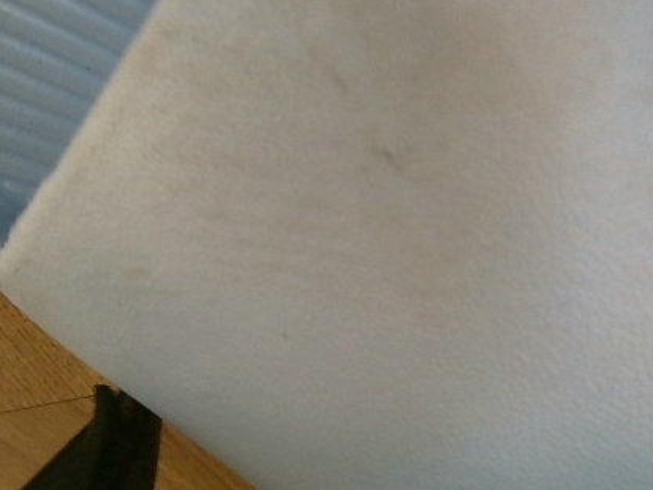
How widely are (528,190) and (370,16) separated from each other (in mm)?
32

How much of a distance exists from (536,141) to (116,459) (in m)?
0.068

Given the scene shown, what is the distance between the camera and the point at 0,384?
148 millimetres

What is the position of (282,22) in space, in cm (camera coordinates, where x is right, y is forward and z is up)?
(-0.6, 8.1, 2.8)

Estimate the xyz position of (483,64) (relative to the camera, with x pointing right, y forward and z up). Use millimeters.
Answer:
(20, 84, 23)

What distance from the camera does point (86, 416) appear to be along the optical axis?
0.157 meters

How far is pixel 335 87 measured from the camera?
0.278 ft

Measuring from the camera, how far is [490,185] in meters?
0.089

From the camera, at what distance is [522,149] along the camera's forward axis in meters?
0.088

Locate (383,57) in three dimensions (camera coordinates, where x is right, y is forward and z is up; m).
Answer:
(0.007, 0.084, 0.024)

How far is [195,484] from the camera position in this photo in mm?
185

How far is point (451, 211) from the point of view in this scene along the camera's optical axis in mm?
89

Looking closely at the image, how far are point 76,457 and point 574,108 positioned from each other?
0.254ft

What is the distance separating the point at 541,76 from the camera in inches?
3.31

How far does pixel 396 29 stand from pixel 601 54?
0.026 meters

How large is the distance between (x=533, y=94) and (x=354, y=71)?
0.076ft

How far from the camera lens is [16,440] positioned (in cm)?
16.5
